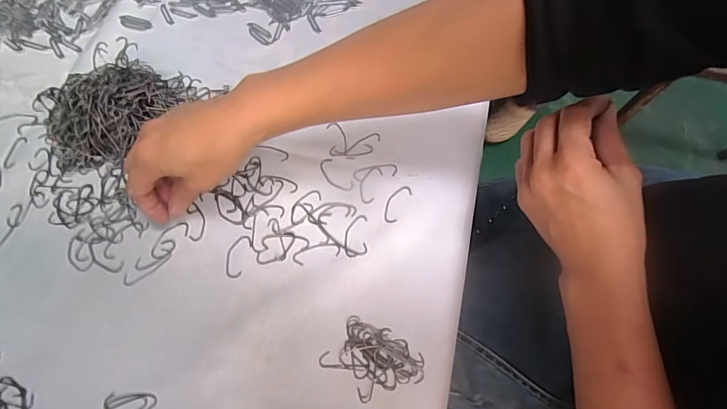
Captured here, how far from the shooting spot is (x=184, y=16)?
0.440m

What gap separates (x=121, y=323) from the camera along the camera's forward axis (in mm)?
318

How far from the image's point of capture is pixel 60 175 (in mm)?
364

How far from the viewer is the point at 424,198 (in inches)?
14.41

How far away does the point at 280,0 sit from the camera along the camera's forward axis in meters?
0.448

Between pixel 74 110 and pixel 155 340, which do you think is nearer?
pixel 155 340

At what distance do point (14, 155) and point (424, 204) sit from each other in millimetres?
382

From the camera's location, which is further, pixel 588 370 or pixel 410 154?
pixel 410 154

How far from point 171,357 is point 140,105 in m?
0.225

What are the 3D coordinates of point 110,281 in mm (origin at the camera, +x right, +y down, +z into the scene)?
(-209, 64, 332)

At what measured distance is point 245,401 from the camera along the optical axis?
30.1cm

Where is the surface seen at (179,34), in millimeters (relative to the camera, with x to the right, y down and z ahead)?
(-201, -185, 433)

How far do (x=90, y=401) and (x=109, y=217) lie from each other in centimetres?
14.6

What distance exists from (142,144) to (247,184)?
0.104 metres

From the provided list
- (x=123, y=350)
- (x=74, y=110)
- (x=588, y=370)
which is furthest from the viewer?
(x=74, y=110)

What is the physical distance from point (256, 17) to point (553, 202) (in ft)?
1.186

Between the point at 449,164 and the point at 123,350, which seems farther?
the point at 449,164

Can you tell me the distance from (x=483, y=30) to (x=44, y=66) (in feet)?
1.433

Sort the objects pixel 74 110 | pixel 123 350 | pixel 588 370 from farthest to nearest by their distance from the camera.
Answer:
pixel 74 110 > pixel 123 350 > pixel 588 370

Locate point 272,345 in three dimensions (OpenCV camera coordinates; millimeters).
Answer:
(-71, 110, 316)

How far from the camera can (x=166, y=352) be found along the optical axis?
311mm

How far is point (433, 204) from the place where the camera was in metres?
0.364

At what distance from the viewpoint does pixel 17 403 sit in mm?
296
